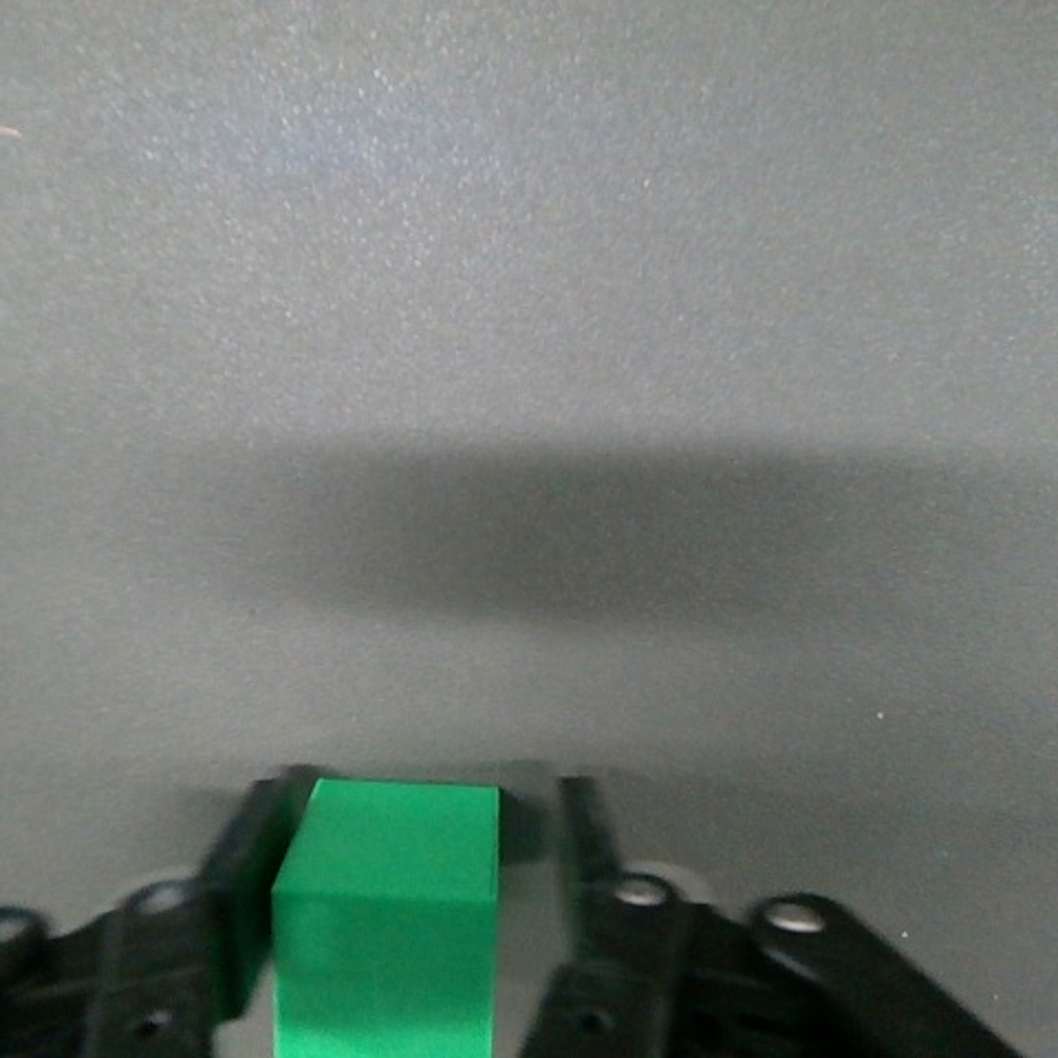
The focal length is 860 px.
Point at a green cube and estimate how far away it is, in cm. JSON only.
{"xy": [389, 880], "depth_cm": 12.8}
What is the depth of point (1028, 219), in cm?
13.4
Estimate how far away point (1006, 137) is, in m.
0.132
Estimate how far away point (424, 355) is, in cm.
14.2
